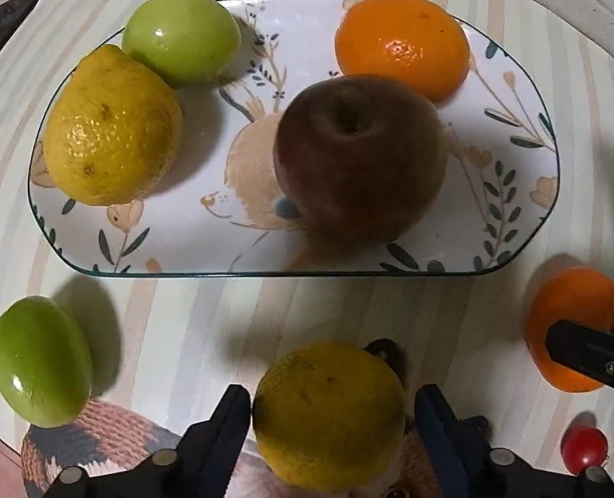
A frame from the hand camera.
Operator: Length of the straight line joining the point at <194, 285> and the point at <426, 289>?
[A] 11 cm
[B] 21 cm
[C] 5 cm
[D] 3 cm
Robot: [A]
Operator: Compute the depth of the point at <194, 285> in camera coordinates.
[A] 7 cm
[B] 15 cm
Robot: [B]
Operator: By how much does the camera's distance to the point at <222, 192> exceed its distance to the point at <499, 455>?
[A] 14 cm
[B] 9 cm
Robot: [B]
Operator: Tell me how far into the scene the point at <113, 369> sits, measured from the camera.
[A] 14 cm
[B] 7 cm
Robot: [A]
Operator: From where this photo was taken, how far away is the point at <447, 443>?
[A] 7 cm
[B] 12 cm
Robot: [A]
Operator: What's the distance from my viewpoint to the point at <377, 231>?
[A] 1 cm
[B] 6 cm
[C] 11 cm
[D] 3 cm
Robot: [C]
